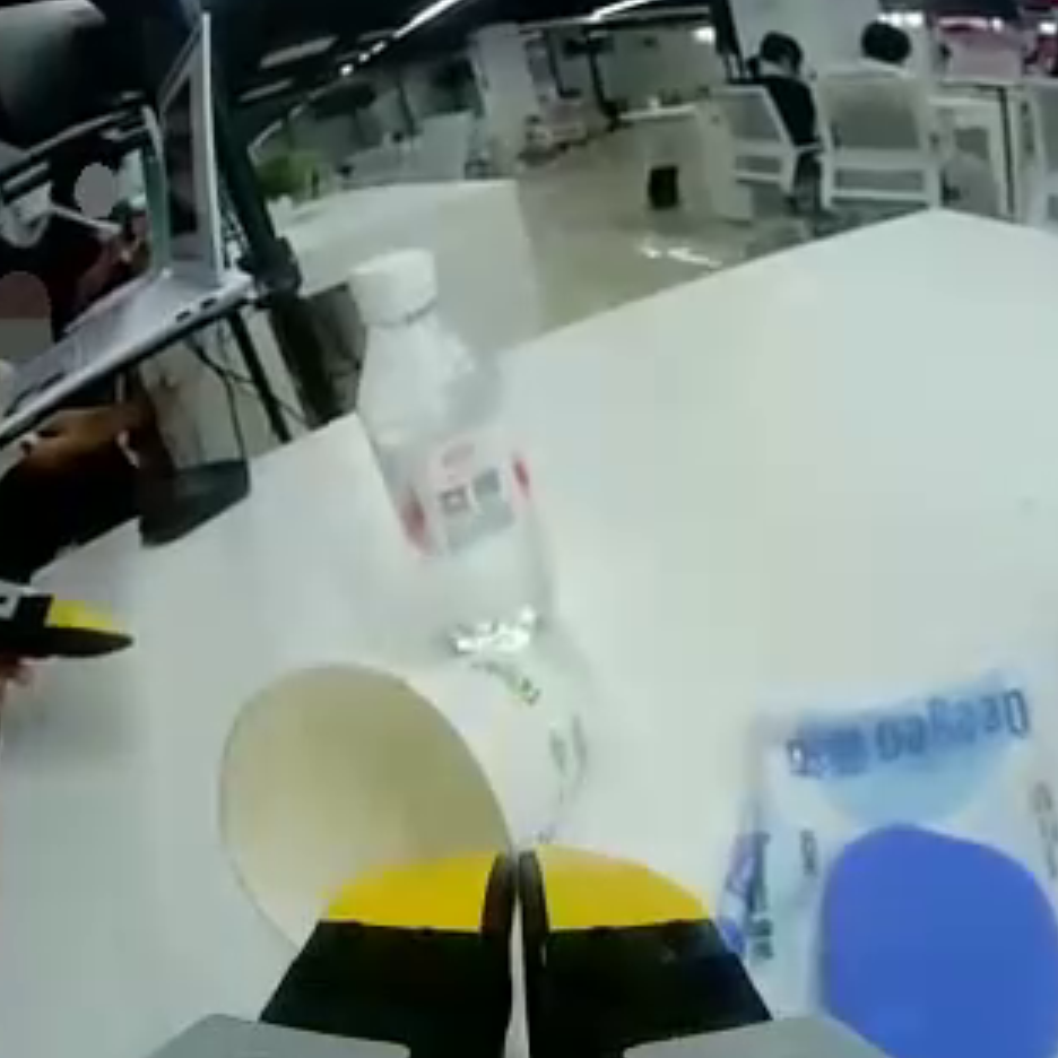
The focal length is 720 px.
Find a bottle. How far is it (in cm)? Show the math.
Pixel: (432, 401)
Endpoints: (385, 475), (506, 431)
Span in pixels = √((506 − 385)² + (475 − 431)²) = 129 px
Actual span ≈ 4.9 cm
Distance = focal length × actual span ÷ span in pixels = 720 × 4.9 ÷ 129 = 27.3 cm
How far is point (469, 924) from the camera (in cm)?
8.3
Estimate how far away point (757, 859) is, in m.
0.201
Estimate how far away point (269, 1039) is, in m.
0.054
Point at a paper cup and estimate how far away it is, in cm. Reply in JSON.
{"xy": [357, 771], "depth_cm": 13.6}
